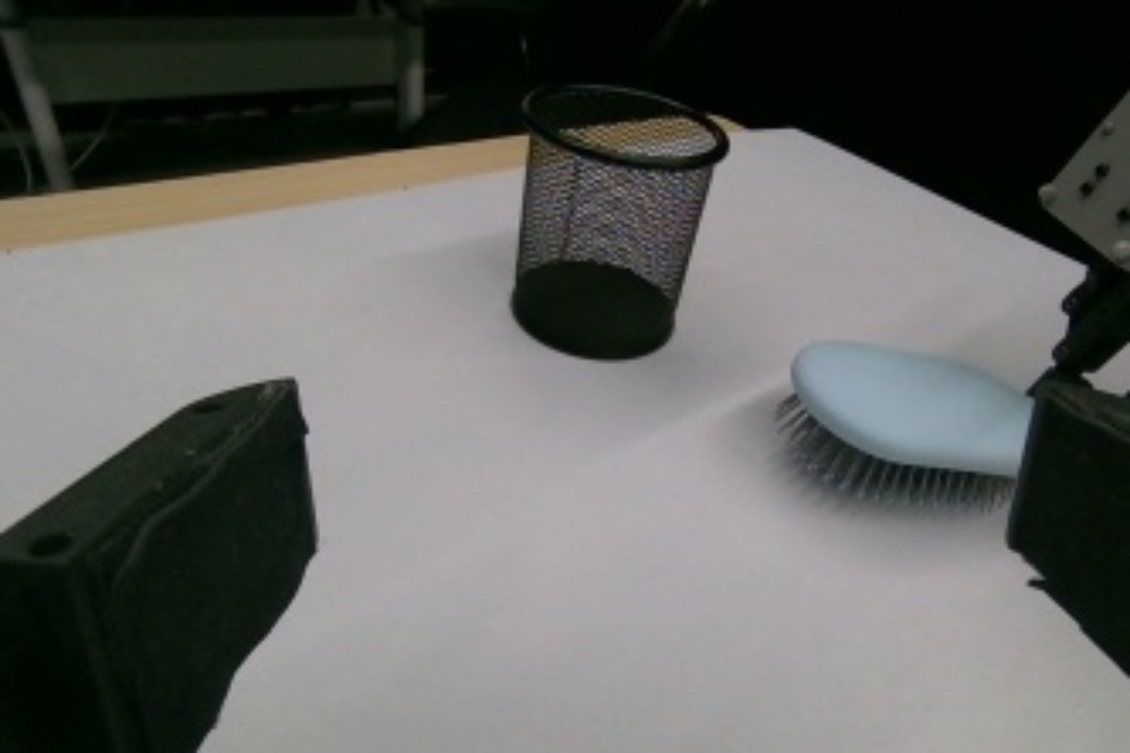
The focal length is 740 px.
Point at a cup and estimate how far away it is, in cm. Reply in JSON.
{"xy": [615, 279], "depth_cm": 32.1}
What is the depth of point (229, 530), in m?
0.07
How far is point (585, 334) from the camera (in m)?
0.34
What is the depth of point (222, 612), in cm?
7.1
